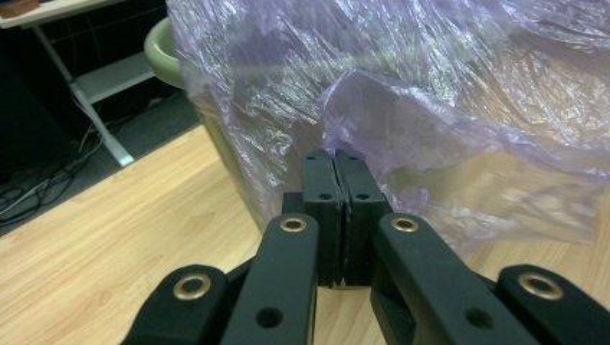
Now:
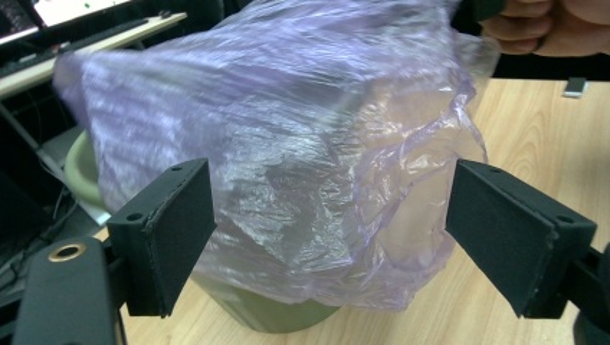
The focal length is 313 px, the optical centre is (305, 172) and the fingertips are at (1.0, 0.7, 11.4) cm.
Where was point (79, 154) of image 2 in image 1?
[160, 34]
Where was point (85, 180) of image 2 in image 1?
[165, 54]
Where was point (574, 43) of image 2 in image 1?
out of view
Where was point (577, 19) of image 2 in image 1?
out of view
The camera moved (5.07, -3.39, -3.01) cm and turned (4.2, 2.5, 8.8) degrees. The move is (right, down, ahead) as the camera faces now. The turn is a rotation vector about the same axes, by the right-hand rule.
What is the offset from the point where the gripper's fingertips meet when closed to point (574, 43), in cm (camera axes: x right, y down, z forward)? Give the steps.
Same point in image 1: out of view, so can't triangulate
Depth by eye ≈ 21.5 cm
Right of the camera ≈ 18.7 cm
Down from the camera ≈ -8.9 cm
Offset = (right, down, depth) - fingertips = (18.7, -8.9, 21.5) - (1.0, 0.7, 11.4) = (17.7, -9.6, 10.1) cm
Between the fingers? no
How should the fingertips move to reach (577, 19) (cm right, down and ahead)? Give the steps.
Same point in image 1: out of view, so can't triangulate
Depth by eye ≈ 20.4 cm
Right of the camera ≈ 17.9 cm
Down from the camera ≈ -10.1 cm
Offset = (right, down, depth) - fingertips = (17.9, -10.1, 20.4) - (1.0, 0.7, 11.4) = (16.9, -10.8, 9.0) cm
Between the fingers? no
